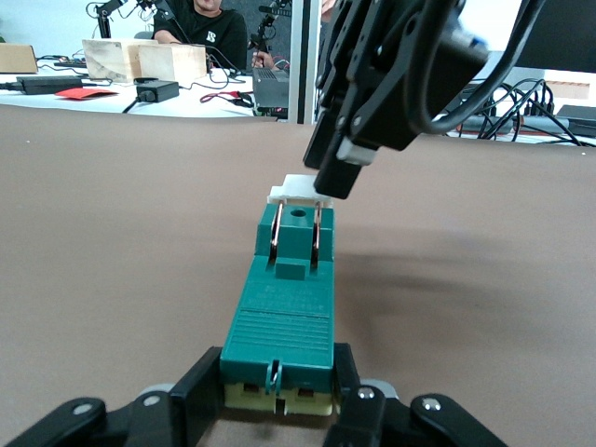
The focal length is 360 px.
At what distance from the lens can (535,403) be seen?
0.152 meters

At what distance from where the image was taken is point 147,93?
70.9cm

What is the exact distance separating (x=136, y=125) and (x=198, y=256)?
1.273 feet

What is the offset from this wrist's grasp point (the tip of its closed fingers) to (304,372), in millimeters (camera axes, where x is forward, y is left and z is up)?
(-35, -12, 10)

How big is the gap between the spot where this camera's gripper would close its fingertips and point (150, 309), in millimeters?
77

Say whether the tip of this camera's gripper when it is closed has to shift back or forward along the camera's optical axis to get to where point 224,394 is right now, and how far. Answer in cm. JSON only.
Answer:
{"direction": "back", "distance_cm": 2.6}

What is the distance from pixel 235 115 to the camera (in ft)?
2.090

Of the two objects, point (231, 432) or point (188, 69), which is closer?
point (231, 432)

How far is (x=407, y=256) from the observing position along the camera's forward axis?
25.2 cm

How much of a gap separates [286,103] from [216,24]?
1439 millimetres

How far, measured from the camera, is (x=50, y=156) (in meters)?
0.393

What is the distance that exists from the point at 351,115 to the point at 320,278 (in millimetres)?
78

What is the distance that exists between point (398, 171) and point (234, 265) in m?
0.251

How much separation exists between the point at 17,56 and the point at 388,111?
1.196 meters

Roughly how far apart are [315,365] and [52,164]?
377 mm

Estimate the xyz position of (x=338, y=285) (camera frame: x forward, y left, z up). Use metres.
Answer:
(0.218, -0.023, -0.035)

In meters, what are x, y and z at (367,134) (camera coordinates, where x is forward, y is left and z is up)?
(0.161, -0.030, 0.041)

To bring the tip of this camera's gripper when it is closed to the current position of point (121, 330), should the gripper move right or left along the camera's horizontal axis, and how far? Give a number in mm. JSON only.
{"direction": "left", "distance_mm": 78}

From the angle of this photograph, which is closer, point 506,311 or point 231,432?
point 231,432

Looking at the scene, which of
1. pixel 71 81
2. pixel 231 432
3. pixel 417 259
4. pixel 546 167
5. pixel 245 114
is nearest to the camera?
pixel 231 432

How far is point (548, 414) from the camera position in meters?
0.148

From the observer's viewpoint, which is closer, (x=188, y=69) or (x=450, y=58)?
(x=450, y=58)

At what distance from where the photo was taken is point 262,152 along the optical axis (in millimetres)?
445

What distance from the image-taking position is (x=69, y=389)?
147 millimetres

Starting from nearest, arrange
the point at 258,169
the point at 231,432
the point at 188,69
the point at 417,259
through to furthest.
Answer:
the point at 231,432 → the point at 417,259 → the point at 258,169 → the point at 188,69

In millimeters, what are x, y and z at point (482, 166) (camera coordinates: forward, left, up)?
(449, -228, 77)

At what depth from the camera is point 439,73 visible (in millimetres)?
139
